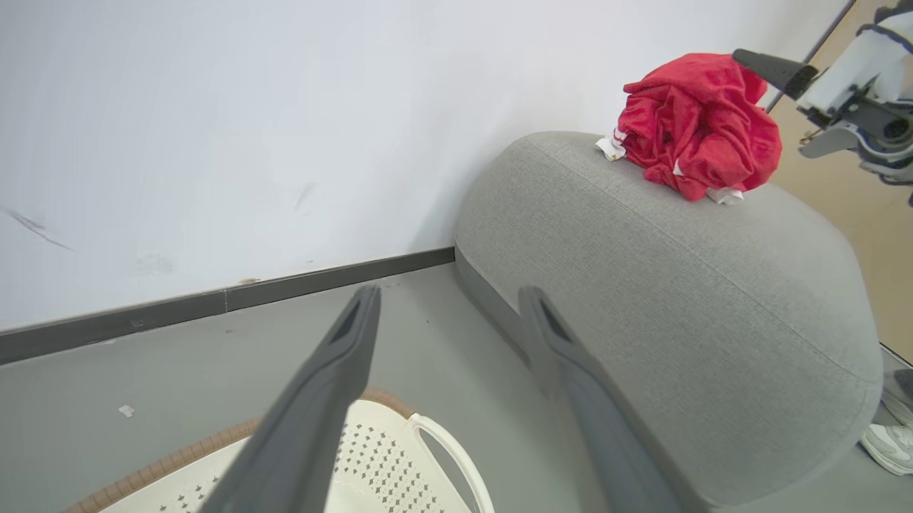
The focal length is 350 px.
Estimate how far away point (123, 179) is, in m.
0.33
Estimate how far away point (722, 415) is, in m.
0.35
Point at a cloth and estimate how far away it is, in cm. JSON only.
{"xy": [695, 129], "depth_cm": 41.9}
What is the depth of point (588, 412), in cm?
6.5
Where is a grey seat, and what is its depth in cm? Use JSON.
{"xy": [705, 291], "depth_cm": 36.3}
